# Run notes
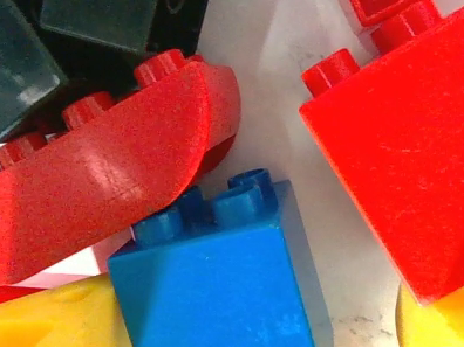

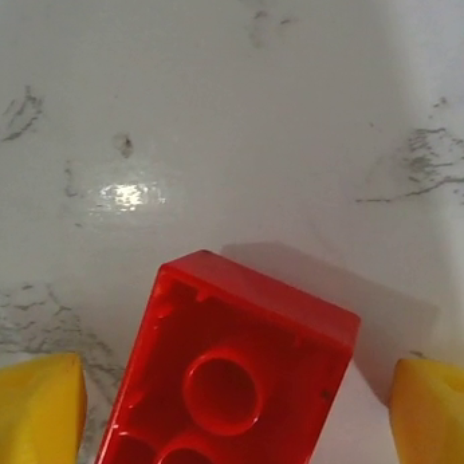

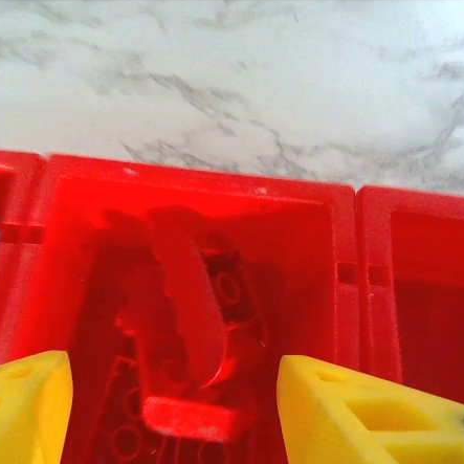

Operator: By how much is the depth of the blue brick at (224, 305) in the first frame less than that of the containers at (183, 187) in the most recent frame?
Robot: 8 cm
